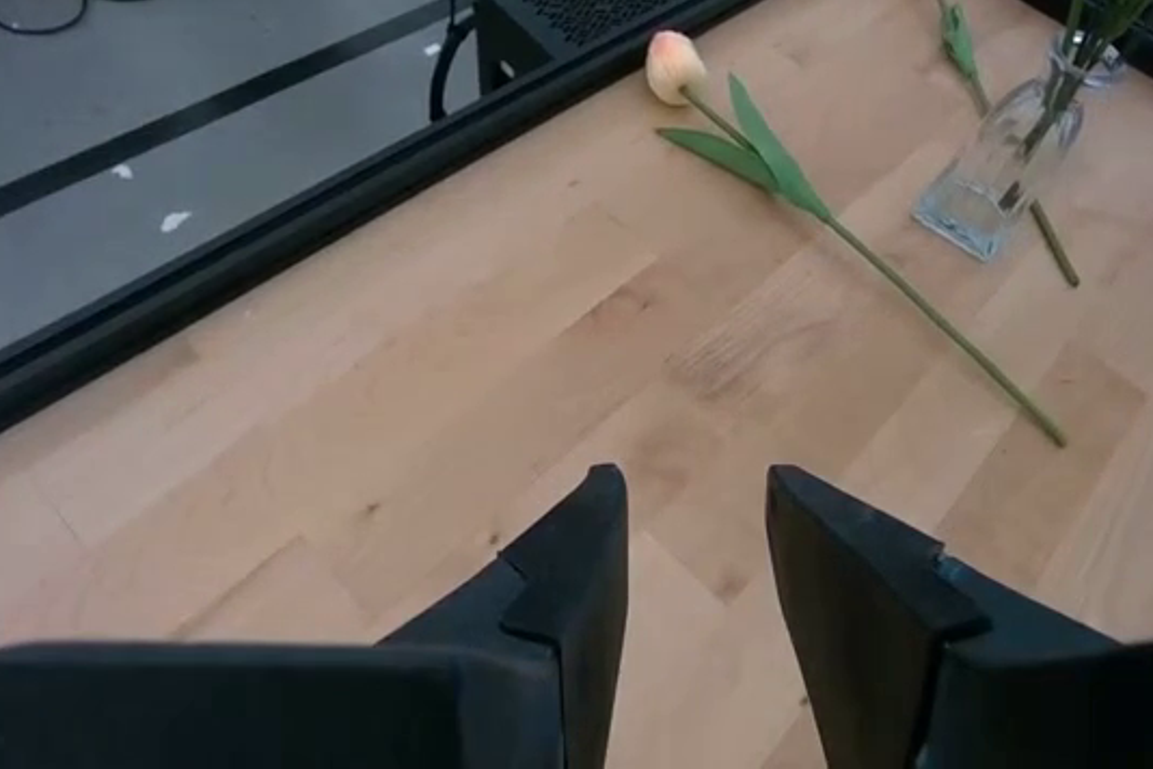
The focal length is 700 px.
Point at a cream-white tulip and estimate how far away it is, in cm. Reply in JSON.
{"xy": [676, 70], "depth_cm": 41.2}
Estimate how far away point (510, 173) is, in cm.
38.8
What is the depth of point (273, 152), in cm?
152.6
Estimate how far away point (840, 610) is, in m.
0.078
